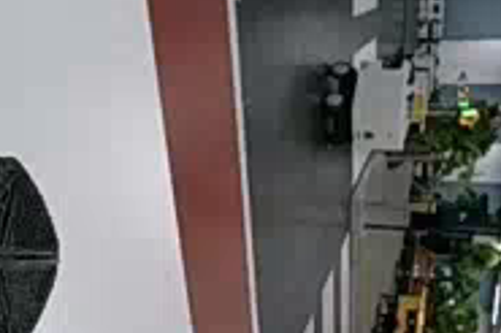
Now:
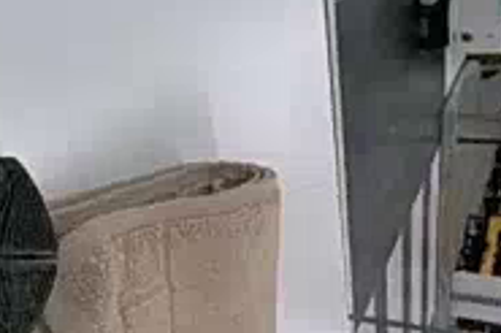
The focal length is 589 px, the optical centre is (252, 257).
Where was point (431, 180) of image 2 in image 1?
[342, 262]
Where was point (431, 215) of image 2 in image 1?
[343, 295]
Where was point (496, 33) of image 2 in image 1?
[395, 133]
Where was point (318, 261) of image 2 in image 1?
out of view
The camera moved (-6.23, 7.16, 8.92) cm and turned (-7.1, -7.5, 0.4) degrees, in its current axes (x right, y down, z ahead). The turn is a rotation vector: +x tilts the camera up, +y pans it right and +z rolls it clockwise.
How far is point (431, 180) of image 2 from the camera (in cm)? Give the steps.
In image 1: (342, 262)
Lens distortion: small
Without the rotation = (342, 262) rotated by (7.1, 7.5, -0.4) degrees = (424, 187)
Disparity in x = 424 − 431 = -7 px, too small to triangulate
Depth by eye ≈ 611.2 cm
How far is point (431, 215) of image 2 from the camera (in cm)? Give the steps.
In image 1: (343, 295)
Lens distortion: small
Without the rotation = (343, 295) rotated by (7.1, 7.5, -0.4) degrees = (424, 221)
Disparity in x = 424 − 431 = -7 px, too small to triangulate
Depth by eye ≈ 632.4 cm
